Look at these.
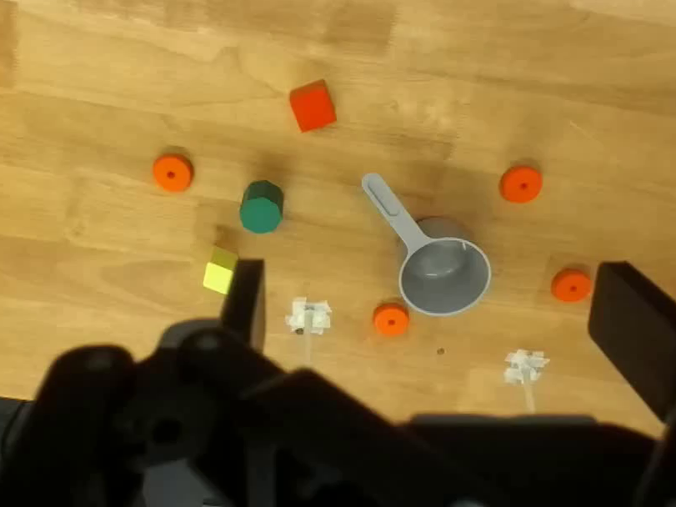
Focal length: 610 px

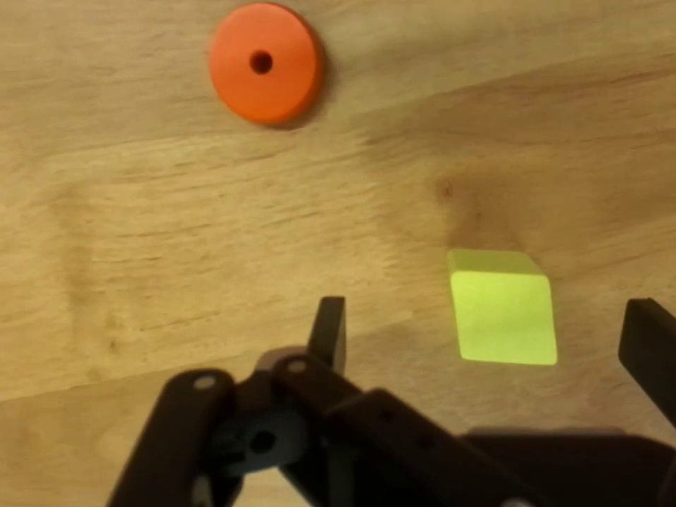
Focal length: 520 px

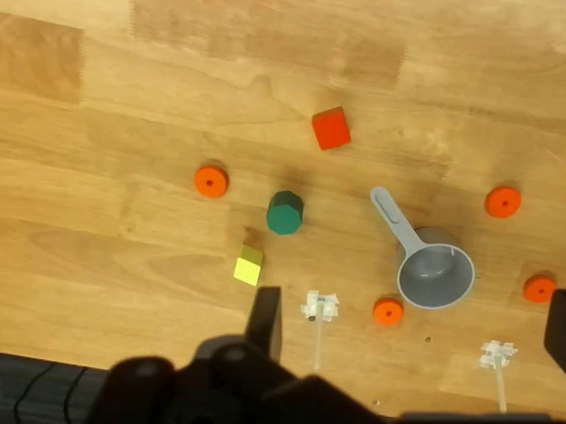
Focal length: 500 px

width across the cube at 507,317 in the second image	1.1 inches
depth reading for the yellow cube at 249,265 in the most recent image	22.7 inches
